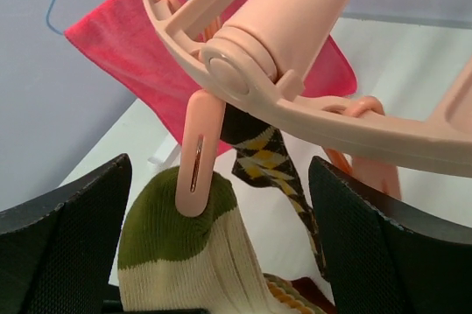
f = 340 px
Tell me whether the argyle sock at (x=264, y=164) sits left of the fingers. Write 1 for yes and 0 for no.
0
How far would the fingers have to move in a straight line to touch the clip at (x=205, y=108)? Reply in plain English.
2.6 centimeters away.
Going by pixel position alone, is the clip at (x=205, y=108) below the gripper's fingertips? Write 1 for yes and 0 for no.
0.
